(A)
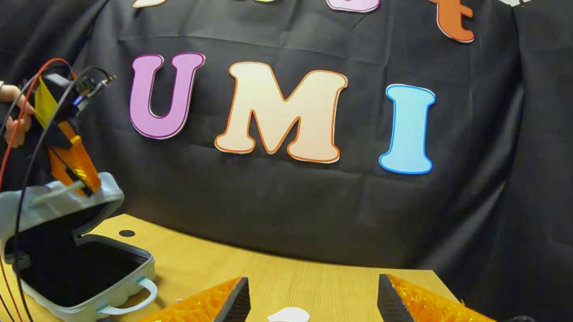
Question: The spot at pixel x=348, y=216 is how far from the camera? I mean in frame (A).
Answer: 74.6 centimeters.

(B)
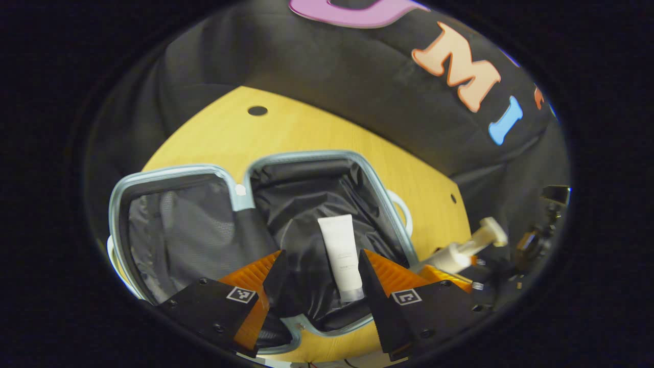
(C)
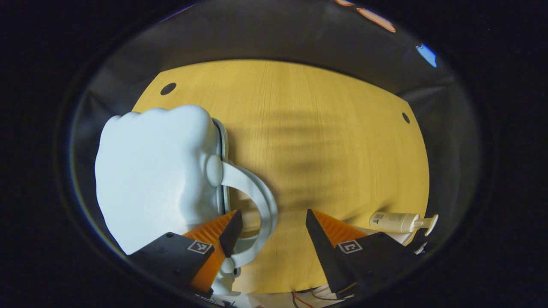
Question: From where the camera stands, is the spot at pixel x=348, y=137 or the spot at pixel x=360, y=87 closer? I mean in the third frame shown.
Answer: The spot at pixel x=348, y=137.

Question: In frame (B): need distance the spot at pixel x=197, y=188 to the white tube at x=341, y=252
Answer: 23.0 centimeters.

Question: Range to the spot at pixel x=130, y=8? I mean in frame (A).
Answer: 76.8 centimeters.

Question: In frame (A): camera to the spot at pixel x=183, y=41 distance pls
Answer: 75.9 centimeters.

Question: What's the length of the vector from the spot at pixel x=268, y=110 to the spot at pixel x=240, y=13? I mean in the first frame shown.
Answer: 43.7 centimeters.

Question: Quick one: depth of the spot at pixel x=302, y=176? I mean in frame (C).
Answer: 23.4 centimeters.

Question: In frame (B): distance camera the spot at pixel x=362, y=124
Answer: 50.2 centimeters.

